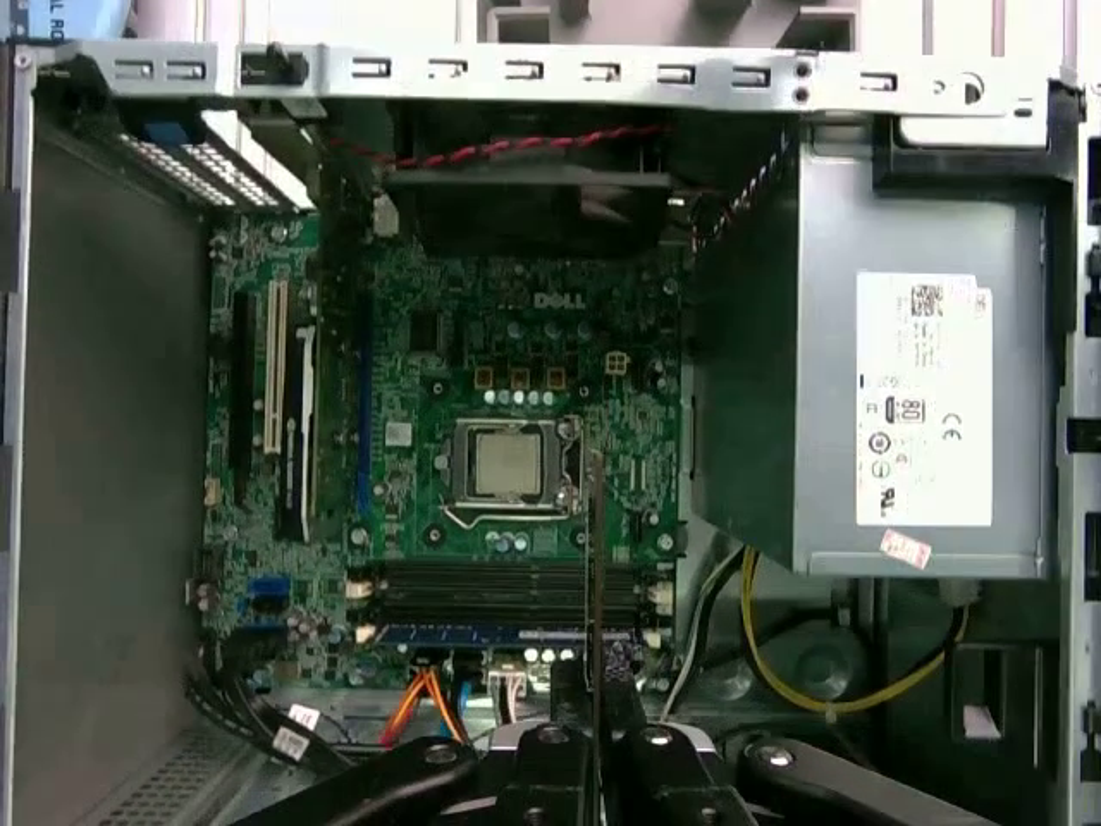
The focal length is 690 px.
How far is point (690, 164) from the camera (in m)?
0.247
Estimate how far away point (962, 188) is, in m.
0.208
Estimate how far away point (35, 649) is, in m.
0.241
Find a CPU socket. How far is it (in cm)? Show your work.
Position in the image: (513, 465)
Opposite edges: (449, 467), (580, 467)
Size in pixels = 580 - 449 = 131 px
Physical size ≈ 6.6 cm
Depth = focal length * physical size / size in pixels = 690 * 6.6 / 131 = 34.8 cm
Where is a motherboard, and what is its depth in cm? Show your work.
Position in the image: (415, 408)
Opposite edges: (209, 444), (678, 470)
Size in pixels = sqrt((678 - 209)^2 + (470 - 444)^2) = 470 px
Physical size ≈ 24.1 cm
Depth = focal length * physical size / size in pixels = 690 * 24.1 / 470 = 35.4 cm
